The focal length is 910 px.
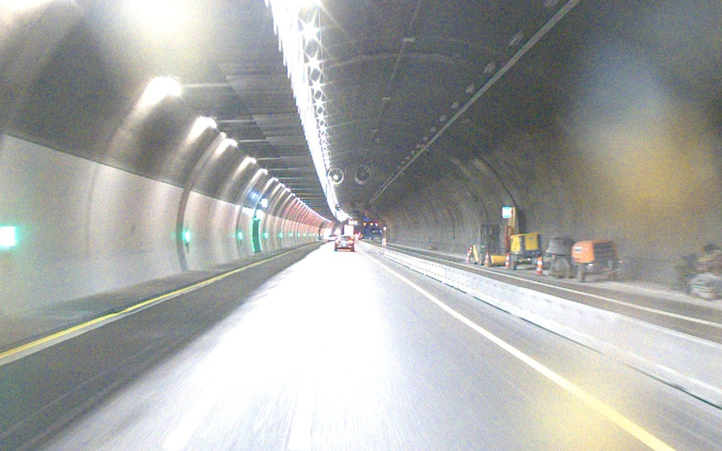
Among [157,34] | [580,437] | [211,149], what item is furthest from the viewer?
[211,149]

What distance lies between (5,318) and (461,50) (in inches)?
869

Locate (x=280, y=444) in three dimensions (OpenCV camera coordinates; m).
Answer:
(-0.59, 1.53, 6.66)

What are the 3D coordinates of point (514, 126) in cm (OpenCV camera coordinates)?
(709, -435, 4227)

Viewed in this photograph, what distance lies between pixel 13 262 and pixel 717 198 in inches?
756

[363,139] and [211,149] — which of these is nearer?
[211,149]

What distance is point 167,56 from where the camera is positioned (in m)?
21.3

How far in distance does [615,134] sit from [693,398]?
78.9ft

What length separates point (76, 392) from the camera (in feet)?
29.0

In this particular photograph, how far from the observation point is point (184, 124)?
91.9 feet

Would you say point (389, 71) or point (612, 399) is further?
point (389, 71)

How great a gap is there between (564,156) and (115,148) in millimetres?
22490

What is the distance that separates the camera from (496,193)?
59.1m

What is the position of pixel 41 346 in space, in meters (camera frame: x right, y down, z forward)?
(-4.24, 1.52, 12.10)

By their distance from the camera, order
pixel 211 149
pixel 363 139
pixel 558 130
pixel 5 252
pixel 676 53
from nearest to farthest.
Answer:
pixel 5 252 < pixel 676 53 < pixel 211 149 < pixel 558 130 < pixel 363 139

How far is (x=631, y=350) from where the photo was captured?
11170 mm

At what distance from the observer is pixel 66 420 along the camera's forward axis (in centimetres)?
756

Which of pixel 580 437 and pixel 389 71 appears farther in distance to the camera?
pixel 389 71

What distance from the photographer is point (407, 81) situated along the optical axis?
136 feet

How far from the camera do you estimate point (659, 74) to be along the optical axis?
995 inches

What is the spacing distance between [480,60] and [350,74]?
6674 millimetres

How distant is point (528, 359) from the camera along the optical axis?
11.4 m

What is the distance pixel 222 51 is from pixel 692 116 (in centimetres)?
1371
